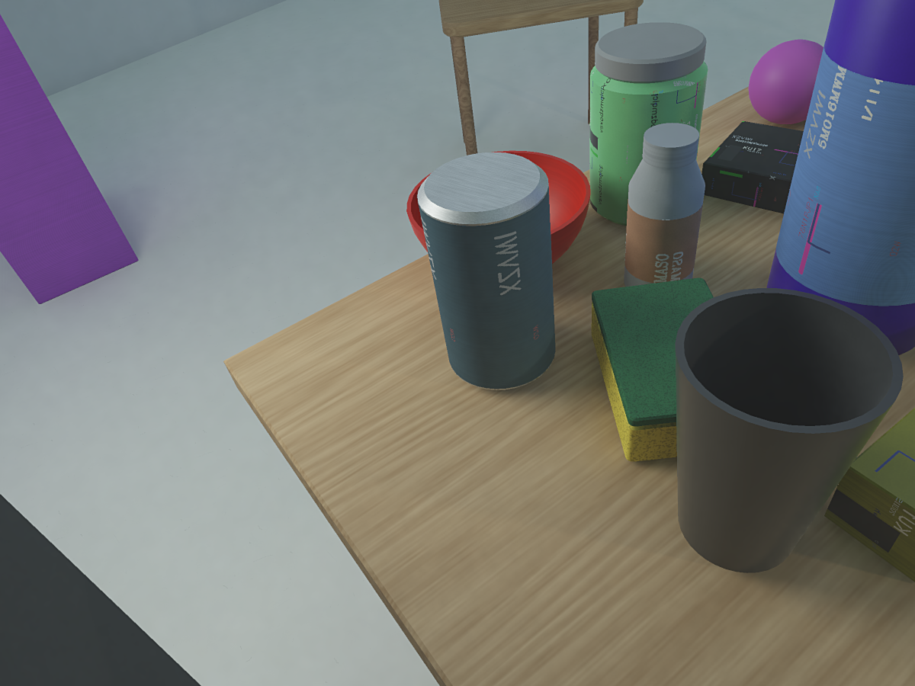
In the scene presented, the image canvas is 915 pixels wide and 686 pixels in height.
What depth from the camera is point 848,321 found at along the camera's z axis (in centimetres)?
24.4

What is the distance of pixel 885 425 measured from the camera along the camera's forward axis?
0.34 meters

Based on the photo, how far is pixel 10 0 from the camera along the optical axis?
8.600 feet

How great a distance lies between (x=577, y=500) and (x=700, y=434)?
0.10 m

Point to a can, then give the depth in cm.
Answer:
(492, 267), 32.3 cm

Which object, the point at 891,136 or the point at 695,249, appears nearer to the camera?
the point at 891,136

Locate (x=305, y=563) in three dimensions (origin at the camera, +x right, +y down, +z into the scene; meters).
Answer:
(-0.237, 0.344, 1.025)

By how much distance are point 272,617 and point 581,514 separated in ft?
2.61

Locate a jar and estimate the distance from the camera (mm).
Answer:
(637,100), 421 mm

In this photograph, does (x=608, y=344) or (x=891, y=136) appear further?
(x=608, y=344)

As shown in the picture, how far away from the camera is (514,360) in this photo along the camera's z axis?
367 millimetres

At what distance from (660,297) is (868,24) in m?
0.16

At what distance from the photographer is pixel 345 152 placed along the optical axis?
6.763 feet

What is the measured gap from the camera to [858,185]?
30.9cm

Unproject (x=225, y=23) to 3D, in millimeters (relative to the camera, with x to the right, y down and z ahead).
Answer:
(-1163, -1602, 3292)

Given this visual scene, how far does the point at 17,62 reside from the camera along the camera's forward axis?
1387 mm

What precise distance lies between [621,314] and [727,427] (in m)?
0.15

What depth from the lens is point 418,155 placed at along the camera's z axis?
78.16 inches
